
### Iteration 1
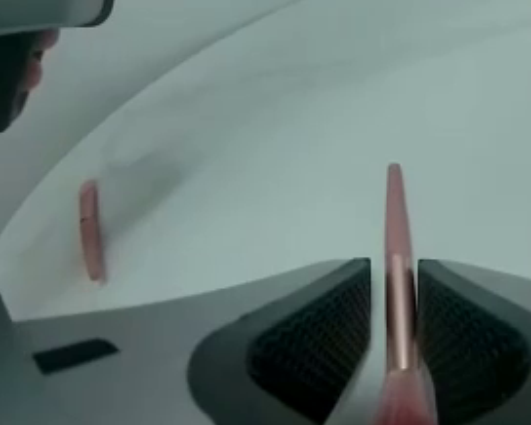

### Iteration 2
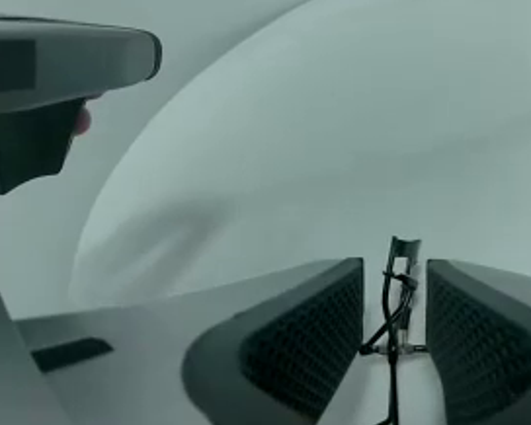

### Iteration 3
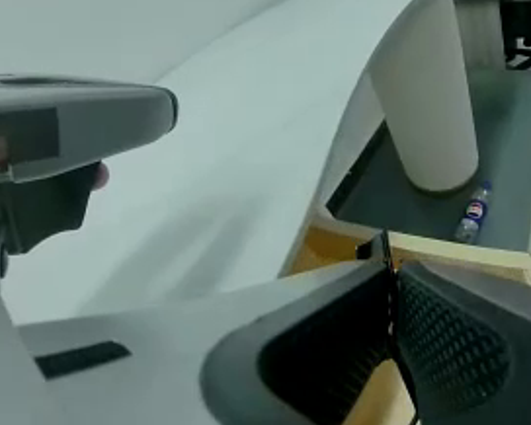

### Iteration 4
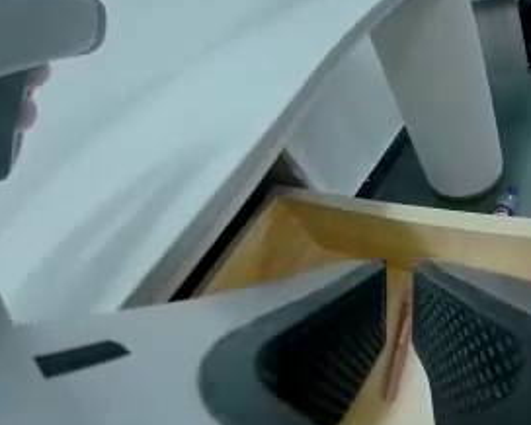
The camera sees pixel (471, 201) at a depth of 0.818 m.
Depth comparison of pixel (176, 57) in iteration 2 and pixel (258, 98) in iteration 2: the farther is pixel (176, 57) in iteration 2.
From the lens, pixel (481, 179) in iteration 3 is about 0.843 m away.
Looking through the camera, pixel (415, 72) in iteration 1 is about 0.181 m away.
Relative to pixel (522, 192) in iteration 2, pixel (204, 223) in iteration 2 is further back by 0.125 m.
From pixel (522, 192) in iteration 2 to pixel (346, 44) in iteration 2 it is 0.274 m.
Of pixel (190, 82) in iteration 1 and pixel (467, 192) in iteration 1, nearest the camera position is pixel (467, 192) in iteration 1.
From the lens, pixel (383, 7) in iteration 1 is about 0.270 m away.
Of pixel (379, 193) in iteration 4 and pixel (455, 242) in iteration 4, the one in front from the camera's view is pixel (455, 242) in iteration 4.
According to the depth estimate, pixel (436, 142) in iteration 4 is 0.718 m from the camera.
